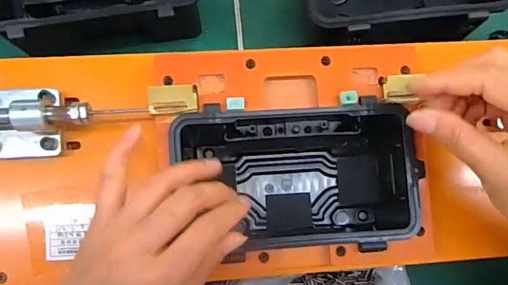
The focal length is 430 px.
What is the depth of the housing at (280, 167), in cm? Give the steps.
Opposite edges: (170, 162), (415, 149)
Real size ≈ 19.8 cm
Apparent size = √((415 − 170)² + (162 − 149)²) = 245 px
Distance = focal length × real size / apparent size = 430 × 19.8 / 245 = 34.8 cm
